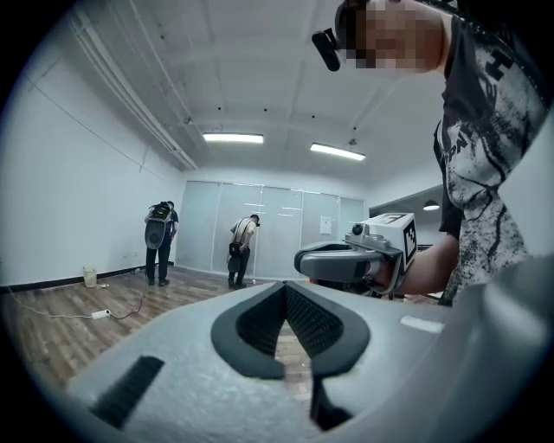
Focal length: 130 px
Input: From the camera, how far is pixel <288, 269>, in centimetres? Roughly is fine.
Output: 326 cm
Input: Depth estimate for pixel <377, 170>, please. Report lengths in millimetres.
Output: 3429 mm
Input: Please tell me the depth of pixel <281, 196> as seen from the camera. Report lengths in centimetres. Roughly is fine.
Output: 352 cm
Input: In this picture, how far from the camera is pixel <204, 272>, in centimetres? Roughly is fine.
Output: 297 cm
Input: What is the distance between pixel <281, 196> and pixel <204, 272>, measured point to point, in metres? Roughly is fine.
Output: 2.89 m
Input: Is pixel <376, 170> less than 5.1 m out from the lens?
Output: Yes
